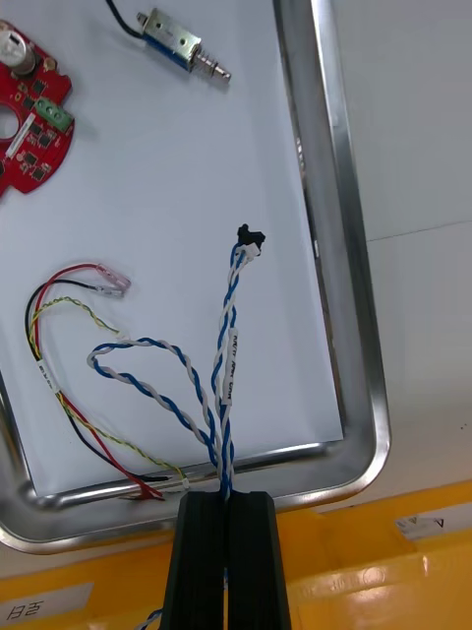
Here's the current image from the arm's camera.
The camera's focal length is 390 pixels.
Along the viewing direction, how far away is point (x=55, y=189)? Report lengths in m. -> 0.231 metres
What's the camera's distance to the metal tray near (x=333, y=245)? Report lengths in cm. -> 22.6 centimetres
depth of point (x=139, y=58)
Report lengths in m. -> 0.220 metres
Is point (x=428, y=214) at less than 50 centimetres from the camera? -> Yes
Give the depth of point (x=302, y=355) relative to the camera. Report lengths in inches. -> 9.9 inches
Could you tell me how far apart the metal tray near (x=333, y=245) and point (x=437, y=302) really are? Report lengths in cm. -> 8.6 centimetres
